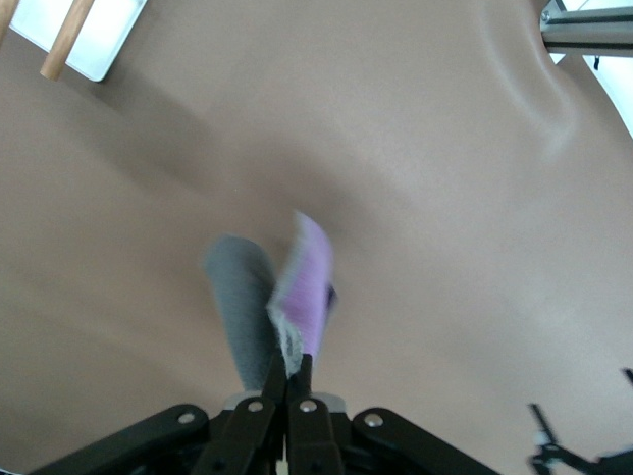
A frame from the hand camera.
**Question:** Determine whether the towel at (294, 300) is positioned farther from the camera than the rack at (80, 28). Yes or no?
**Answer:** no

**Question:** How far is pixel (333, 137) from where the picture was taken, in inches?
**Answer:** ~22.3 in

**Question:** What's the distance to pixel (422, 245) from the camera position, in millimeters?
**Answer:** ~681 mm

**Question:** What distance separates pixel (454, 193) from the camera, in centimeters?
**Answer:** ~64.8 cm

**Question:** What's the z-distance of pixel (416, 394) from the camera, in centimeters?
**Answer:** ~85.5 cm

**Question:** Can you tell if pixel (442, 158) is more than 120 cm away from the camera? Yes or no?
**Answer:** no

